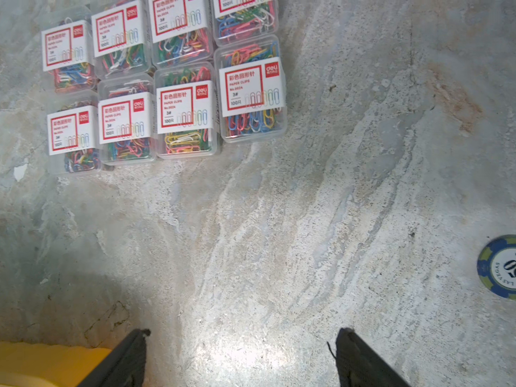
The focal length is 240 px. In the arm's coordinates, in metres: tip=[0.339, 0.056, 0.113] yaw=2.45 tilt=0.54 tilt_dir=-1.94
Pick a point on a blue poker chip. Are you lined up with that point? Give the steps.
Blue poker chip: pixel (513, 268)
Spot straight below the gripper: (261, 278)
Offset right in the image: about 0.177 m
Offset up in the image: about 0.017 m
Image right, in the arm's axes = (cos(yaw), sin(yaw)) = (cos(2.45), sin(2.45)) = (-0.770, 0.638)
Image up, in the arm's axes = (-sin(yaw), cos(yaw)) = (-0.638, -0.770)
Move = offset right * image right + offset up * image up = 0.177 * (-0.770, 0.638) + 0.017 * (-0.638, -0.770) = (-0.147, 0.100) m
Goal = tip + move = (0.339, 0.056) + (-0.147, 0.100) = (0.192, 0.156) m
Distance to move = sqrt((-0.147)^2 + 0.100^2) = 0.178 m
Lined up (within 0.02 m)? 0.178 >= 0.02, so no
